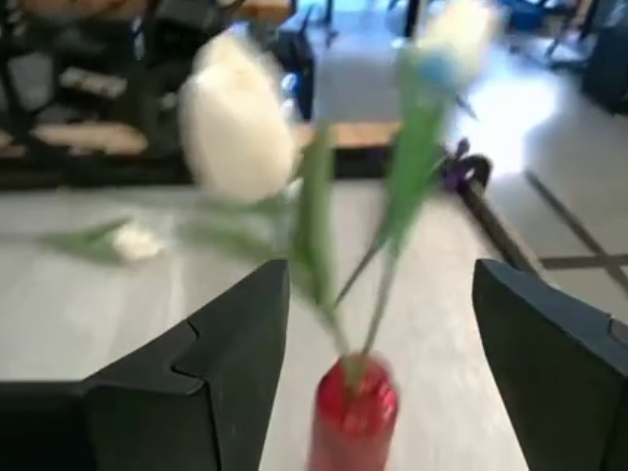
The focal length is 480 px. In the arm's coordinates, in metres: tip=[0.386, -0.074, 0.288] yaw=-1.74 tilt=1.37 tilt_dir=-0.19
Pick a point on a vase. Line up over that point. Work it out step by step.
Vase: at (354, 401)
Going straight down, the gripper lands: below the picture
Error right in the picture ≈ 0.009 m
Error up in the picture ≈ 0.082 m
Picture right, in the arm's axes = (cos(yaw), sin(yaw)) = (cos(-1.74), sin(-1.74)) = (-0.168, -0.986)
Picture up, in the arm's axes = (-sin(yaw), cos(yaw)) = (0.986, -0.168)
Move = error right × picture right + error up × picture up = 0.009 × (-0.168, -0.986) + 0.082 × (0.986, -0.168) = (0.079, -0.023) m
New position = tip + move = (0.386, -0.074) + (0.079, -0.023) = (0.465, -0.097) m
Distance to move = √(0.079² + (-0.023)²) = 0.082 m
Lined up already (within 0.02 m)? 0.082 ≥ 0.02, so no
